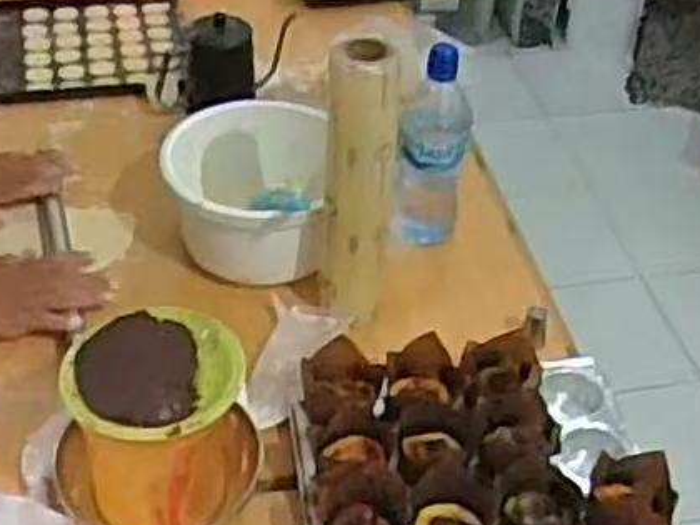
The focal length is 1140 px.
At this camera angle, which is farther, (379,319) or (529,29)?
(529,29)

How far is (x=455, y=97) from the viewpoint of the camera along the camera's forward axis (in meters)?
1.182

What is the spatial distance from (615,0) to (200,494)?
7.013 feet

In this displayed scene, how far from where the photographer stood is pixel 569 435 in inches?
40.47

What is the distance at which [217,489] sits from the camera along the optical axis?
3.188ft

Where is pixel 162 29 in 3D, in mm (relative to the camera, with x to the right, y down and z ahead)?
(-258, -321, 1578)

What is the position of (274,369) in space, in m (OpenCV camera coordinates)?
(-0.074, 0.104, 1.111)

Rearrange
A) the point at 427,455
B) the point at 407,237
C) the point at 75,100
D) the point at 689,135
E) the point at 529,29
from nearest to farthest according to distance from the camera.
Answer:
the point at 427,455 → the point at 407,237 → the point at 75,100 → the point at 689,135 → the point at 529,29

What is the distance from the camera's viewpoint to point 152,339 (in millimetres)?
914

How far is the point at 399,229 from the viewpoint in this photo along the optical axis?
1232 mm

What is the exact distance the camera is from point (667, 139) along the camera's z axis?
8.213ft

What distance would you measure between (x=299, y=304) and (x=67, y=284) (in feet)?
0.762

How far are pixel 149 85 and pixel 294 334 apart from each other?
48.0 cm

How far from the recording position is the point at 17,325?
111.4 centimetres

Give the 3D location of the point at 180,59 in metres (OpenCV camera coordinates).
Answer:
(-0.211, -0.253, 1.427)

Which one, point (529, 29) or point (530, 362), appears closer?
point (530, 362)

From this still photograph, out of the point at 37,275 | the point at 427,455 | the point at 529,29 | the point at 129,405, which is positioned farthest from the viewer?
the point at 529,29

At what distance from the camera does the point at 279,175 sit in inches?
50.82

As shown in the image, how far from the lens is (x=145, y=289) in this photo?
3.838ft

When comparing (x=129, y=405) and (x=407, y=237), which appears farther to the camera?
(x=407, y=237)

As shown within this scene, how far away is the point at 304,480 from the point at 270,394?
11.3 cm

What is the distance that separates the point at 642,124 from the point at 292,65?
1.263 m

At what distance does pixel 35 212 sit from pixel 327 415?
0.451 m
